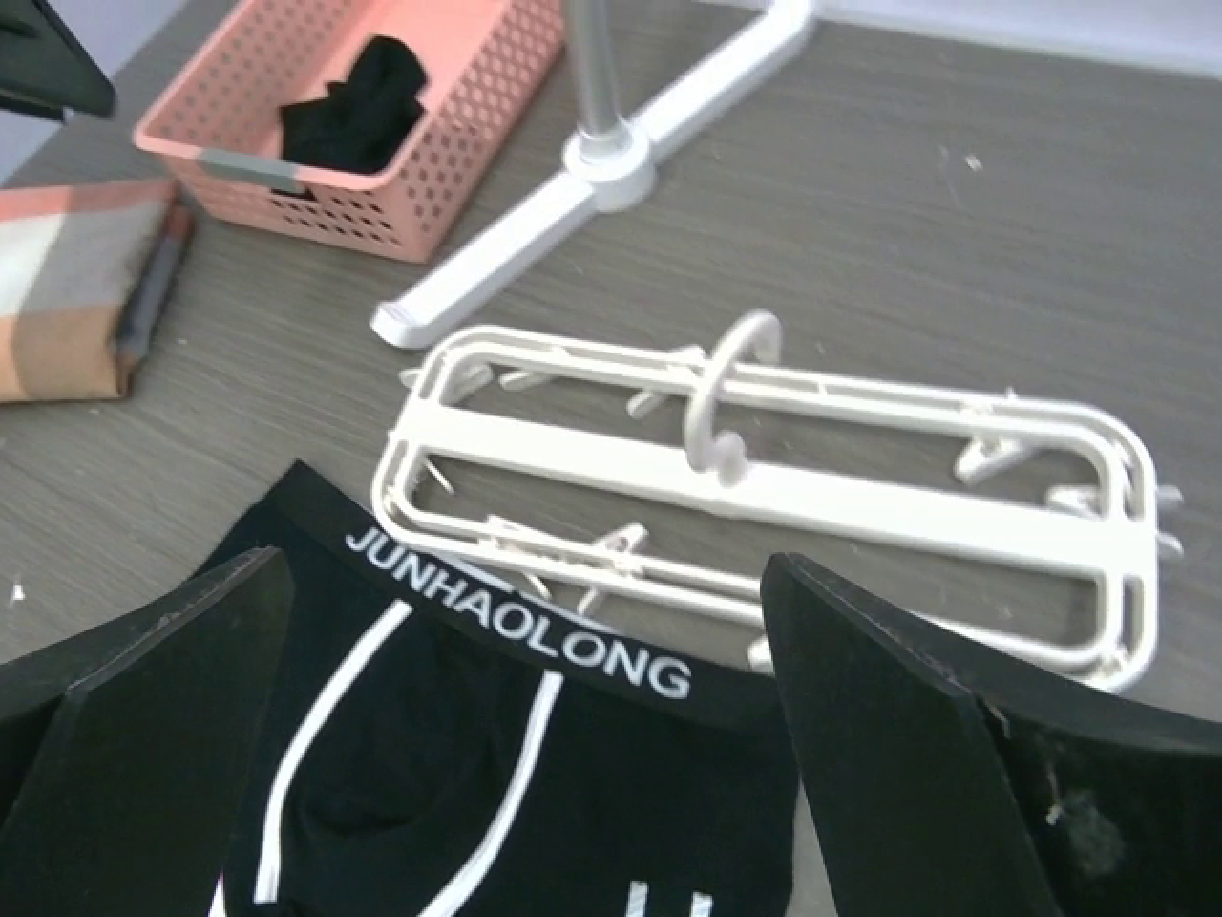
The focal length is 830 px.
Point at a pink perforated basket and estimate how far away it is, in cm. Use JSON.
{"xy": [285, 46], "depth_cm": 62.7}
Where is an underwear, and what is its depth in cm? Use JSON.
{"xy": [520, 765], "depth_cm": 37.2}
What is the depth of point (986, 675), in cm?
8.7
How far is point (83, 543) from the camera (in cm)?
49.6
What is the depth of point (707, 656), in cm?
38.7
